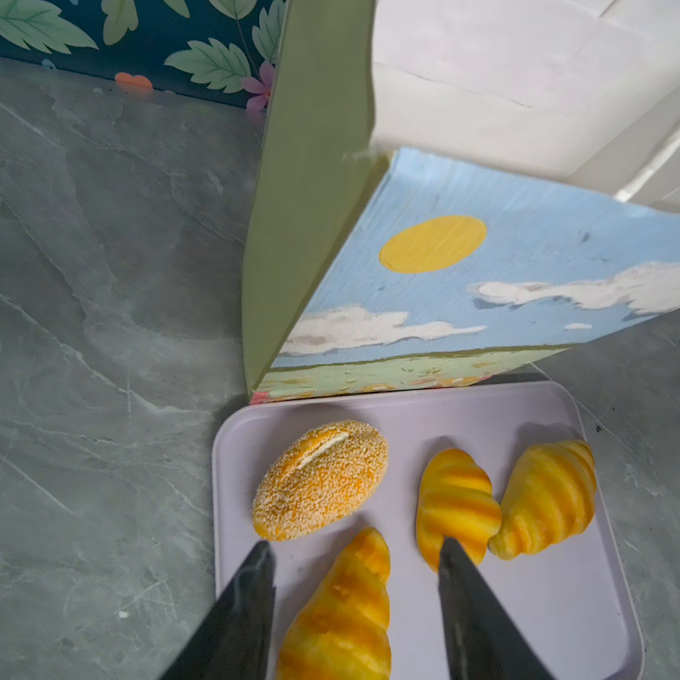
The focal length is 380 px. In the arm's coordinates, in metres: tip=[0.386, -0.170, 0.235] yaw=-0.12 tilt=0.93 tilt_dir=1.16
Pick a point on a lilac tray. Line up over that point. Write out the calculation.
Lilac tray: at (560, 591)
Going straight down, the gripper lands at: (247, 536)
Offset right in the picture ≈ 0.293 m
Offset up in the picture ≈ -0.050 m
Picture right, in the arm's axes = (cos(yaw), sin(yaw)) = (cos(-0.12), sin(-0.12)) = (0.993, -0.120)
Picture up, in the arm's axes = (-sin(yaw), cos(yaw)) = (0.120, 0.993)
Move = offset right · picture right + offset up · picture up = 0.293 · (0.993, -0.120) + (-0.050) · (0.120, 0.993) = (0.285, -0.085) m
Goal = tip + move = (0.386, -0.170) + (0.285, -0.085) = (0.671, -0.255) m
Length of the move = √(0.285² + (-0.085)²) = 0.297 m
Lined up to begin with (within 0.02 m)? 0.297 ≥ 0.02, so no
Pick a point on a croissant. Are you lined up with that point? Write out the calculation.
Croissant: at (549, 508)
Going straight down, the gripper lands at: (247, 536)
Offset right in the picture ≈ 0.250 m
Offset up in the picture ≈ 0.016 m
Picture right, in the arm's axes = (cos(yaw), sin(yaw)) = (cos(-0.12), sin(-0.12)) = (0.993, -0.120)
Picture up, in the arm's axes = (-sin(yaw), cos(yaw)) = (0.120, 0.993)
Move = offset right · picture right + offset up · picture up = 0.250 · (0.993, -0.120) + 0.016 · (0.120, 0.993) = (0.250, -0.014) m
Goal = tip + move = (0.386, -0.170) + (0.250, -0.014) = (0.636, -0.184) m
Length of the move = √(0.250² + (-0.014)²) = 0.250 m
Lined up (within 0.02 m)? 0.250 ≥ 0.02, so no
